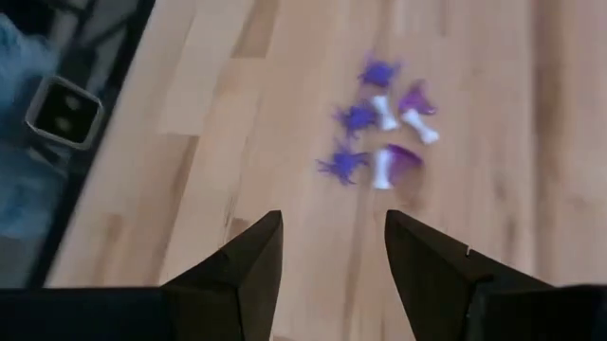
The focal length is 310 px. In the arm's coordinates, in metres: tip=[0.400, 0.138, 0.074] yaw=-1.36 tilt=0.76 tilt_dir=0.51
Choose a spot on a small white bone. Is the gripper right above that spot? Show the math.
Small white bone: pixel (429, 135)
Spot straight below the gripper: (362, 247)
Gap right in the picture ≈ 0.045 m
Gap up in the picture ≈ 0.066 m
Picture right, in the arm's axes = (cos(yaw), sin(yaw)) = (cos(-1.36), sin(-1.36)) = (0.209, -0.978)
Picture up, in the arm's axes = (-sin(yaw), cos(yaw)) = (0.978, 0.209)
Move = gap right × picture right + gap up × picture up = 0.045 × (0.209, -0.978) + 0.066 × (0.978, 0.209) = (0.074, -0.030) m
New position = tip + move = (0.400, 0.138) + (0.074, -0.030) = (0.474, 0.108) m
Distance to move = √(0.074² + (-0.030)²) = 0.080 m
Lined up (within 0.02 m)? 0.080 ≥ 0.02, so no
